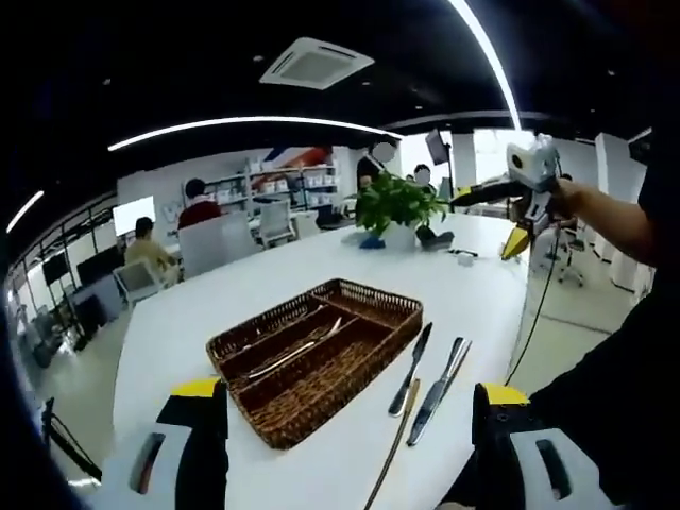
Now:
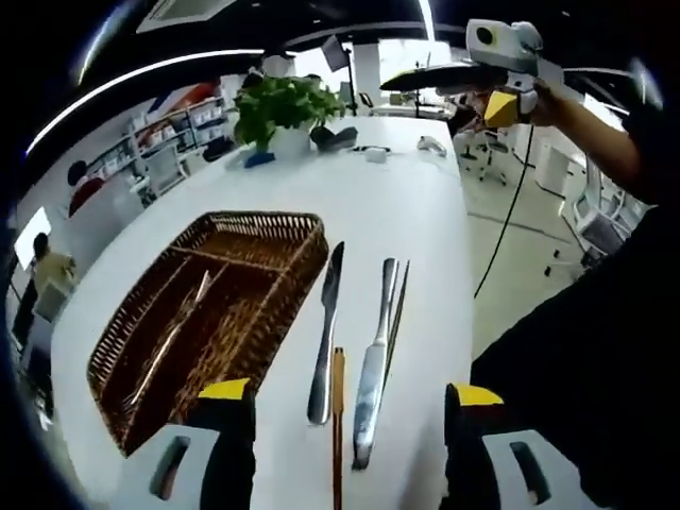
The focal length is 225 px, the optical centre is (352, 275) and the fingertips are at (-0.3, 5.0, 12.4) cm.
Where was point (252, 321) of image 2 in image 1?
[369, 353]
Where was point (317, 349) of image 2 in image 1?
[404, 378]
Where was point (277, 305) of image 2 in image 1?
[386, 349]
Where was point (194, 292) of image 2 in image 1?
[325, 327]
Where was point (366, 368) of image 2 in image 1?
[431, 392]
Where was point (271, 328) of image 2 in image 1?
[379, 361]
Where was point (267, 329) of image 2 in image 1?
[376, 361]
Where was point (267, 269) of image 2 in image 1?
[385, 326]
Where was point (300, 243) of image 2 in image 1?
[406, 316]
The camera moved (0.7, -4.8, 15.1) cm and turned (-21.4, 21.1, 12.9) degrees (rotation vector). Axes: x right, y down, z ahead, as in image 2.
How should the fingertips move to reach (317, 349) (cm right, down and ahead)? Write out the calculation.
In image 1: (404, 378)
Lens distortion: too large to triangulate
Depth by eye ≈ 20.2 cm
Right of the camera ≈ -3.3 cm
Down from the camera ≈ 6.9 cm
Offset = (right, down, depth) - fingertips = (-3.3, 6.9, 20.2) - (-0.3, 5.0, 12.4) = (-3.0, 1.9, 7.8) cm
Would closing now pinch that exact spot? no
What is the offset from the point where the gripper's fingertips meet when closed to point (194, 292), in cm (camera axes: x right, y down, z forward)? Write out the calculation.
In image 1: (325, 327)
Lens distortion: too large to triangulate
Depth by eye ≈ 25.5 cm
Right of the camera ≈ -21.8 cm
Down from the camera ≈ 2.4 cm
Offset = (right, down, depth) - fingertips = (-21.8, 2.4, 25.5) - (-0.3, 5.0, 12.4) = (-21.5, -2.6, 13.1) cm
Would closing now pinch that exact spot? no
